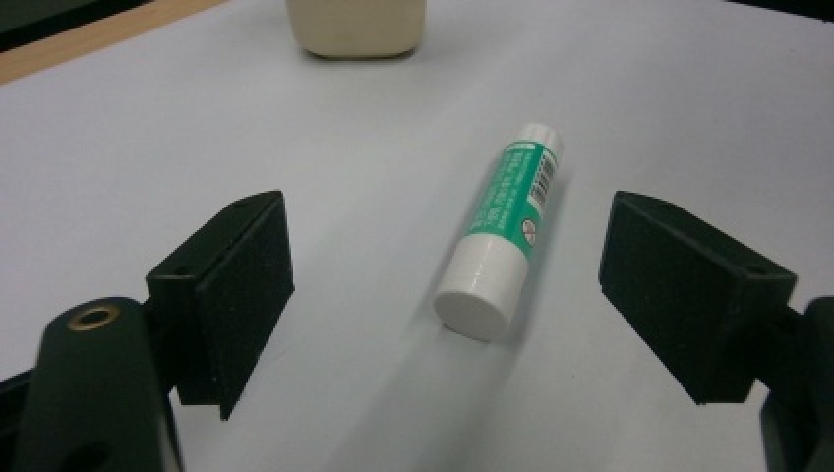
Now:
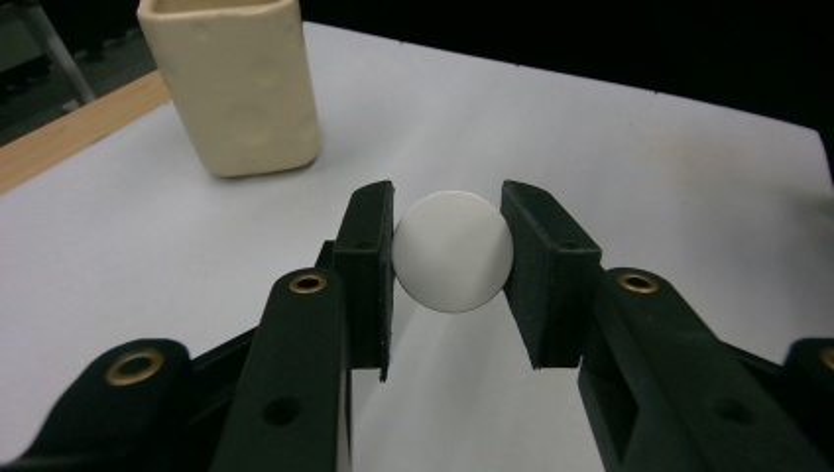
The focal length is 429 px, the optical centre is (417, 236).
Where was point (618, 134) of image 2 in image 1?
[777, 61]
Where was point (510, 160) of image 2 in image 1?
[641, 80]
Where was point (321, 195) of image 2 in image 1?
[419, 87]
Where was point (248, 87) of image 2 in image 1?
out of view
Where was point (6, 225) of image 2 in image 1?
[95, 81]
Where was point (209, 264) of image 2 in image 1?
[294, 138]
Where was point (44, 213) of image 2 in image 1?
[131, 75]
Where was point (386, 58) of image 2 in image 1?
out of view
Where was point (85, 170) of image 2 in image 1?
[174, 41]
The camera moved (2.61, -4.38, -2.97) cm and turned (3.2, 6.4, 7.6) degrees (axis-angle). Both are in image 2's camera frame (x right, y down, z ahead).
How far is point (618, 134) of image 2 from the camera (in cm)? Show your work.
Match in image 1: (777, 61)
Lens distortion: small
Without the rotation = (777, 61) rotated by (-3.2, -6.4, -7.6) degrees = (674, 62)
Parallax in y = 62 - 134 = -72 px
Pixels from centre = 62 - 236 = -174 px
Depth = (focal length · move down - pixels from centre · move ahead) / parallax = (429 · (-4.38) - (-174) · (-2.97)) / (-72) = (-1879.02 - 516.78) / (-72) = -2395.8 / (-72) = 33.3 cm
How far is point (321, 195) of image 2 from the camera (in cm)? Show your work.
Match in image 1: (419, 87)
Lens distortion: small
Without the rotation = (419, 87) rotated by (-3.2, -6.4, -7.6) degrees = (353, 116)
Parallax in y = 116 - 195 = -79 px
Pixels from centre = 116 - 236 = -120 px
Depth = (focal length · move down - pixels from centre · move ahead) / parallax = (429 · (-4.38) - (-120) · (-2.97)) / (-79) = (-1879.02 - 356.4) / (-79) = -2235.42 / (-79) = 28.3 cm
